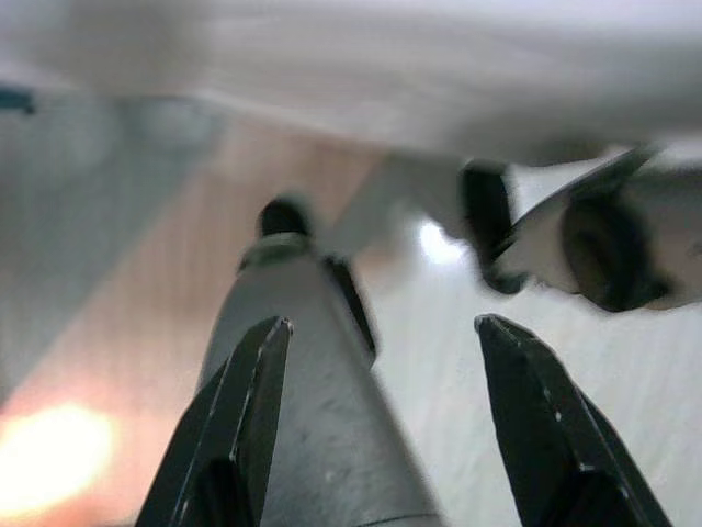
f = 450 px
depth of the spot at x=103, y=422
(Unit: centimeters)
63.9
What is the distance between the camera and the spot at x=640, y=392 in centimeters?
66.6
I'd like the distance from the camera to the spot at x=569, y=388. (Unit: centimeters)
7.9
Please report the distance between the lens and the spot at x=177, y=440. (Unit: centimeters)
7.1
Less than 90 cm between the lens and the spot at x=418, y=381? Yes or no?
yes
Estimate depth: the spot at x=357, y=501. (Unit: centimeters)
11.0
